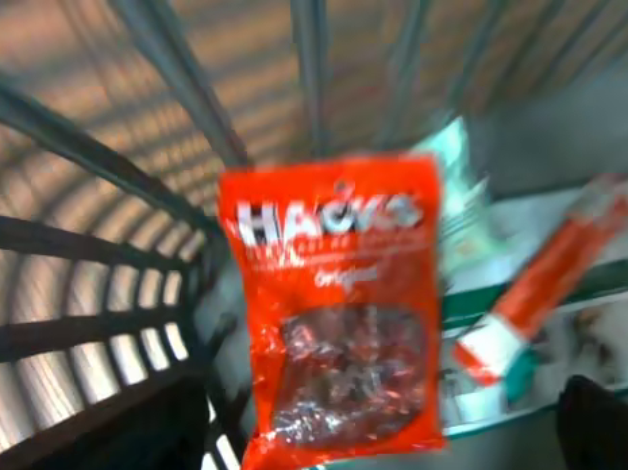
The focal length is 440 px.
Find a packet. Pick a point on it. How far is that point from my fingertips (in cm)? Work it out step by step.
Where the fingertips would meet: pixel (375, 398), depth: about 9.5 cm
Packet: pixel (330, 223), depth: about 20.6 cm
Forward = object depth - fingertip depth = 20.6 - 9.5 = 11.1 cm
Right of the fingertips: about -2.2 cm
Down from the fingertips: about -4.3 cm
Straight-line distance = sqrt(forward^2 + right^2 + down^2) = sqrt(11.1^2 + (-2.2)^2 + (-4.3)^2) = 12.1 cm
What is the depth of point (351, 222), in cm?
20.9
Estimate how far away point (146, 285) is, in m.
0.204
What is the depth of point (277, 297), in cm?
20.9
